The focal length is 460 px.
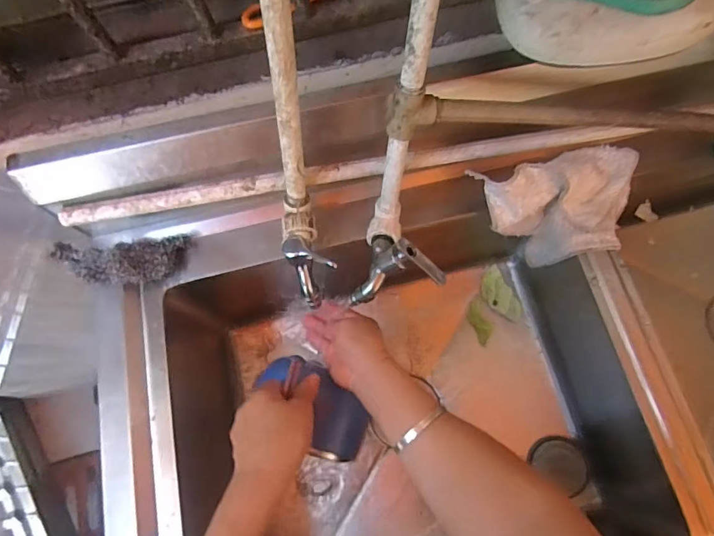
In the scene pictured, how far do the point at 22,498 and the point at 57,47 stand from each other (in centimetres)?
109.8

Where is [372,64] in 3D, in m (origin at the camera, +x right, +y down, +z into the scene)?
(0.019, -0.234, 0.524)

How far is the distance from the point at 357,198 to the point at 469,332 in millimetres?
303

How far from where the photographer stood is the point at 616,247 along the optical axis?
0.54 metres

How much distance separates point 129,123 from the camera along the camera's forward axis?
0.52 metres

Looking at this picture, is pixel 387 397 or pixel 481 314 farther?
pixel 481 314

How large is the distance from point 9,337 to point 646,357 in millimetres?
1484

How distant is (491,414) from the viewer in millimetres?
691

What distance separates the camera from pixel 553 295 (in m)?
0.69

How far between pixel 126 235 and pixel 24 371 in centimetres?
99.4

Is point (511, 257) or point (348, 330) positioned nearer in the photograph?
point (348, 330)

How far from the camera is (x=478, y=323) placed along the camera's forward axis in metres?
0.73

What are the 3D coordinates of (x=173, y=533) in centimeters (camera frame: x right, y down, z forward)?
(-18.6, 27.1, 48.5)

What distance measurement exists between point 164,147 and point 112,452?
12.70 inches

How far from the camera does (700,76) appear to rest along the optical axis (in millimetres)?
598

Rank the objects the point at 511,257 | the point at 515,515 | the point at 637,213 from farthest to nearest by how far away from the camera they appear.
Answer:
the point at 511,257 > the point at 637,213 > the point at 515,515

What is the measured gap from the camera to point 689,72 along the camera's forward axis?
60.9 centimetres

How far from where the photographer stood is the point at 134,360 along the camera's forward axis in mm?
545

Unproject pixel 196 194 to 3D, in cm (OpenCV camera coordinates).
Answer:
(-17.3, -8.0, 51.6)

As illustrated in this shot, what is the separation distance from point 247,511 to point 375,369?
16.8 centimetres

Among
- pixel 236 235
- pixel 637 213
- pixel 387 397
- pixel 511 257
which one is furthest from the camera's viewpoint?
pixel 511 257

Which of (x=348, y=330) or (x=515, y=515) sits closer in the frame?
(x=515, y=515)

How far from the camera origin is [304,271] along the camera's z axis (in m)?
0.51
